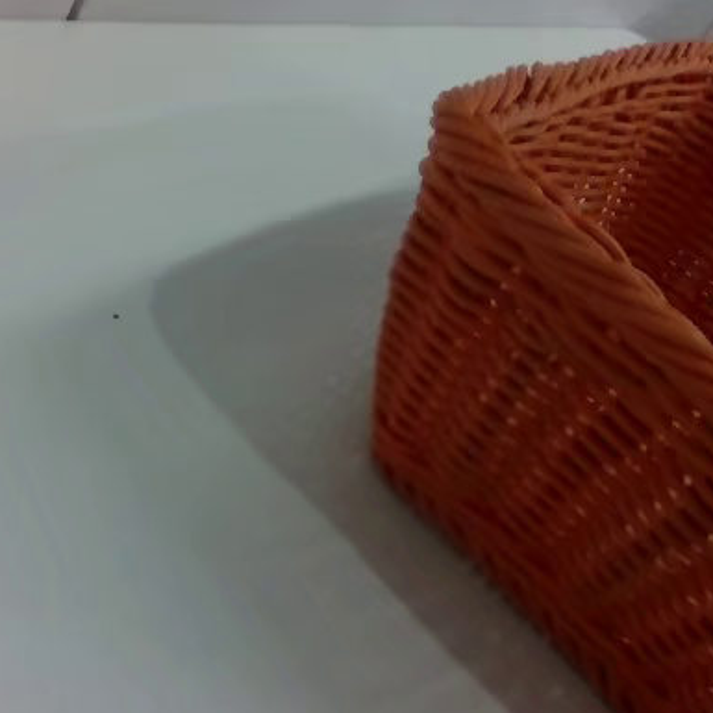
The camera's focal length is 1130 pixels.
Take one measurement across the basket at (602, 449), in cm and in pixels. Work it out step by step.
Real size: about 18.0 cm
Edge pixels: (598, 56), (598, 691)
Size in the image = 691 - 56 = 635 px
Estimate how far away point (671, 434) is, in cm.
22.3
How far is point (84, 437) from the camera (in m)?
0.255
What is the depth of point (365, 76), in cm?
49.2
